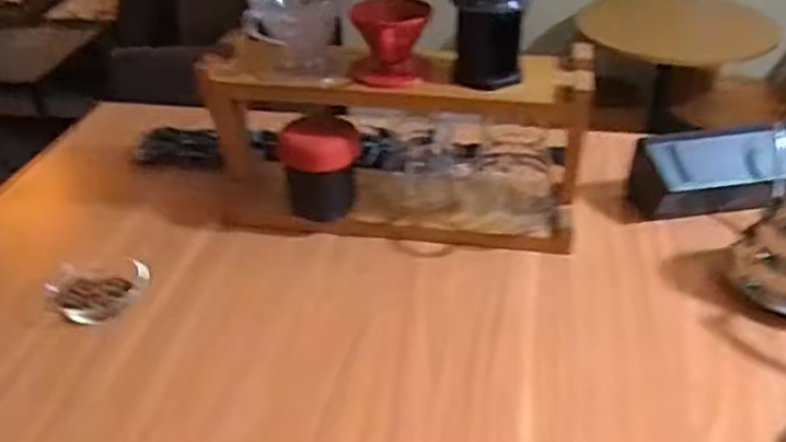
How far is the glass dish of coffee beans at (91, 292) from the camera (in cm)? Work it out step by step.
Opposite edges: (44, 288), (151, 276)
True size ≈ 11.8 cm
Apparent size = √((151 − 44)² + (288 − 276)²) = 108 px
Focal length ≈ 730 px
Depth = focal length × true size ÷ apparent size = 730 × 11.8 ÷ 108 = 79.8 cm
